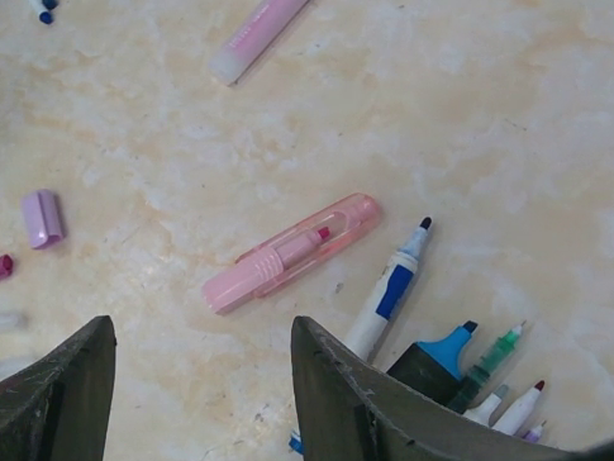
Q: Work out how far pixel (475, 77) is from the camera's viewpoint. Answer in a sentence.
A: Pixel (475, 77) lies at roughly 33.2 centimeters from the camera.
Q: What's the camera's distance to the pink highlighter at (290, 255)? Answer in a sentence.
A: Looking through the camera, the pink highlighter at (290, 255) is about 30.8 centimeters away.
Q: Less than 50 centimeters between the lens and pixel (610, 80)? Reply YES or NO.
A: YES
